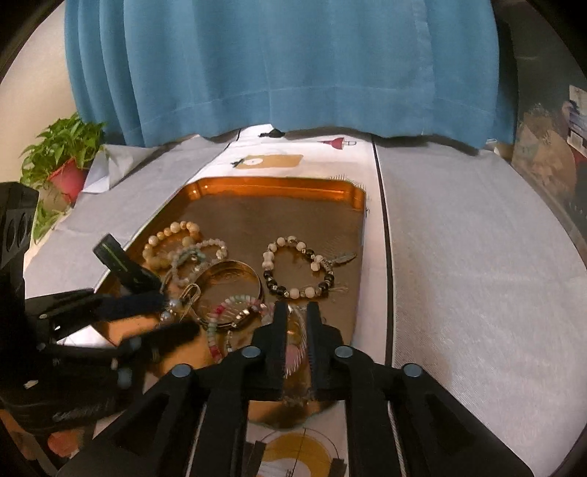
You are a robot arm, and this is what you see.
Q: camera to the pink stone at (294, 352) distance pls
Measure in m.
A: 0.132 metres
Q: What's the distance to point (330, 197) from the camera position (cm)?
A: 26.7 centimetres
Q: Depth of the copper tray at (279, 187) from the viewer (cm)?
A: 28.7 centimetres
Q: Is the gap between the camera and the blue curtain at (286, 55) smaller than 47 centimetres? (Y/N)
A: Y
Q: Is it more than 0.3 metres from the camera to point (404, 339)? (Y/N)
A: N
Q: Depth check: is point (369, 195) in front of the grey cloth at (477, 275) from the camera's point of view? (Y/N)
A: N
